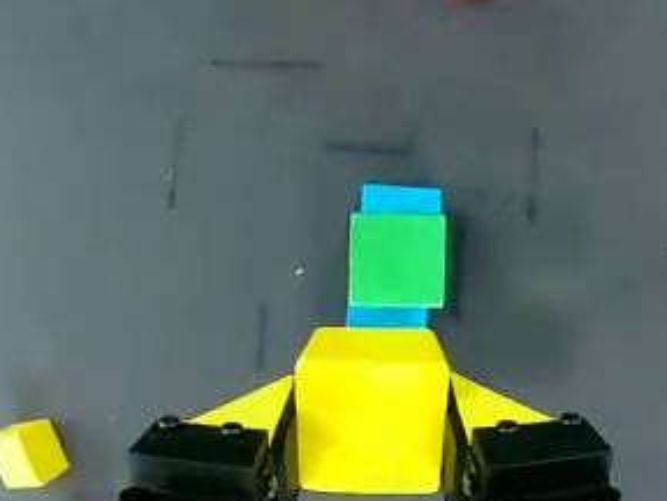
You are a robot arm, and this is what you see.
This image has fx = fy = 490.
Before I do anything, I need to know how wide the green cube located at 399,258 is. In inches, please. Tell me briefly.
The width across the green cube located at 399,258 works out to 1.2 inches.
